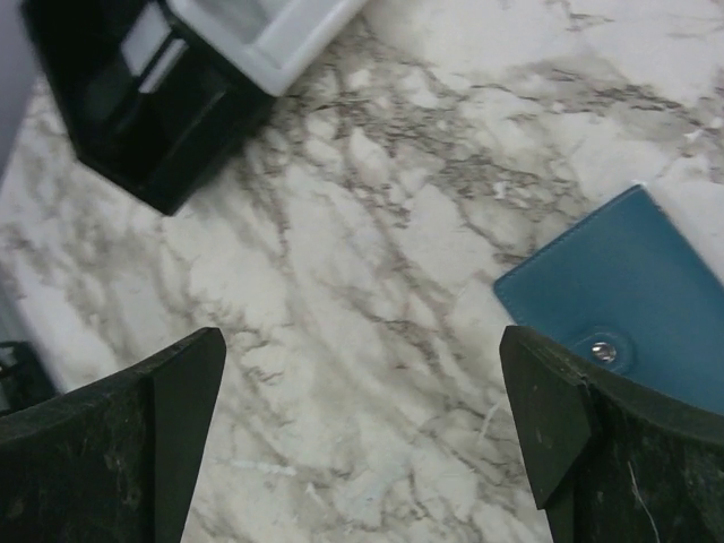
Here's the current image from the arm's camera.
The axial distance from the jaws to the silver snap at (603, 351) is 25mm.
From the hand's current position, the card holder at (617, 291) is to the right.
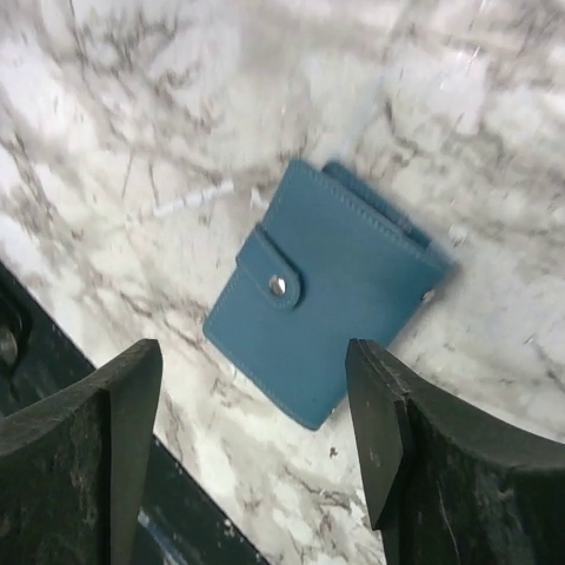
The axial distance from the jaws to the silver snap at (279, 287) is 64mm.
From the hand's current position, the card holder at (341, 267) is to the right.
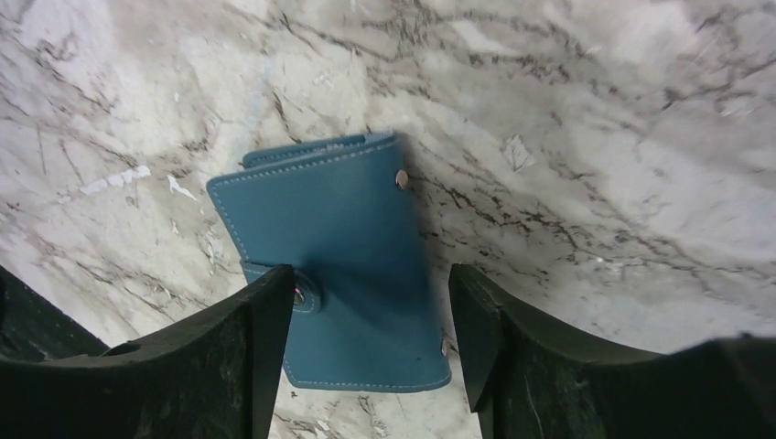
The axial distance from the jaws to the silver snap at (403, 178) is 15mm.
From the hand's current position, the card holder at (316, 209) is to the left.
